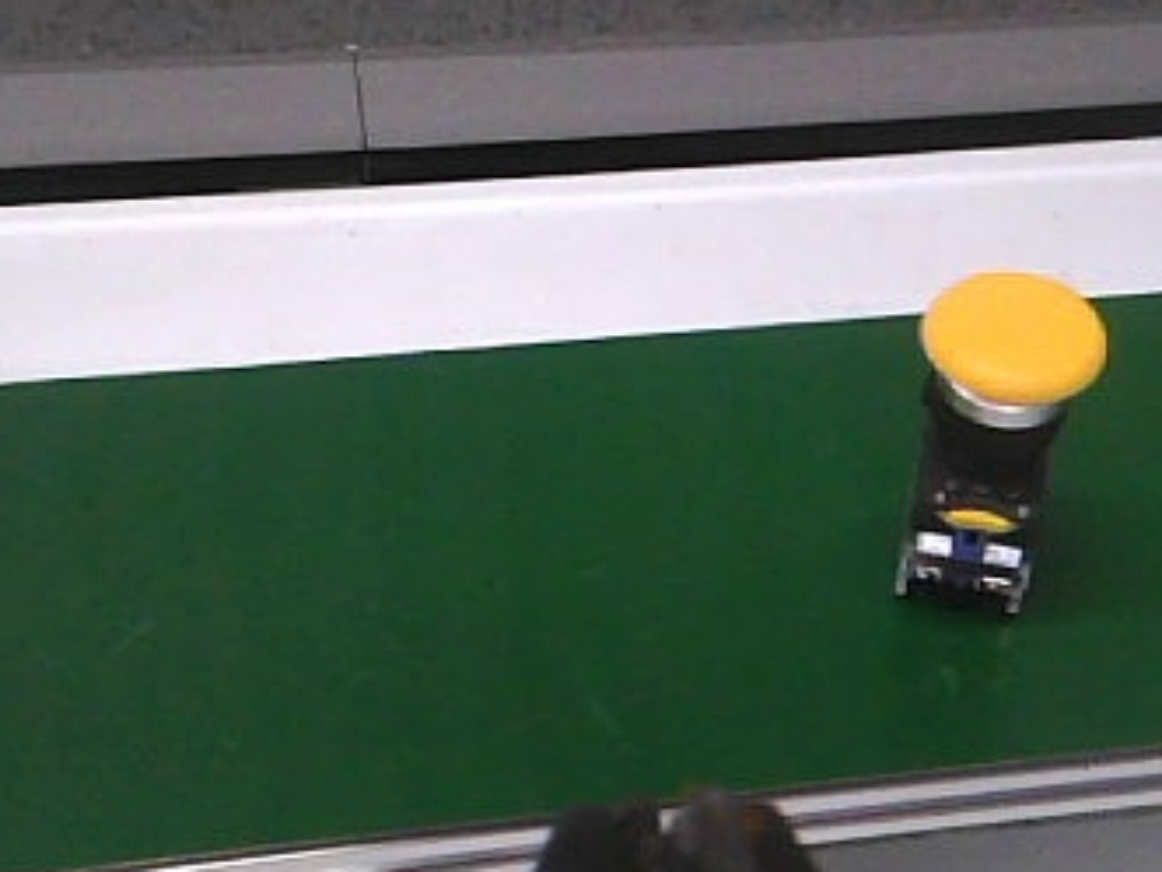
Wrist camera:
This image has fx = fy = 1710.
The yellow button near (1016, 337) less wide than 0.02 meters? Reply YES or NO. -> NO
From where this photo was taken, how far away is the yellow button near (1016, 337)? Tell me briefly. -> 0.346 meters.
